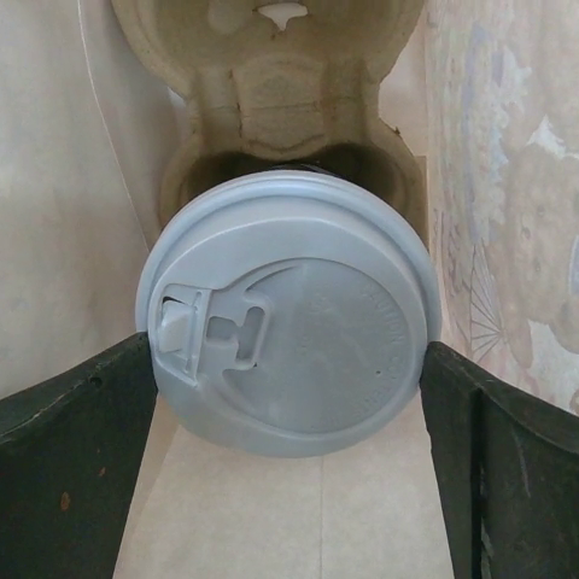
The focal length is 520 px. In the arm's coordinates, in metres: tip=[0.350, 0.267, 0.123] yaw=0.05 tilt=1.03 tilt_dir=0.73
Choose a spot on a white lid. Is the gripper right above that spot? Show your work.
White lid: pixel (290, 306)
Spot straight below the gripper: (287, 349)
Offset right in the image ≈ -0.005 m
Offset up in the image ≈ 0.015 m
Image right, in the arm's axes = (cos(yaw), sin(yaw)) = (cos(0.05), sin(0.05)) = (0.999, 0.050)
Image up, in the arm's axes = (-sin(yaw), cos(yaw)) = (-0.050, 0.999)
Move = offset right × image right + offset up × image up = -0.005 × (0.999, 0.050) + 0.015 × (-0.050, 0.999) = (-0.006, 0.015) m
Target = tip + move = (0.350, 0.267) + (-0.006, 0.015) = (0.344, 0.282) m
Length of the move = √((-0.006)² + 0.015²) = 0.016 m
Lined up (within 0.02 m)? 0.016 < 0.02, so yes
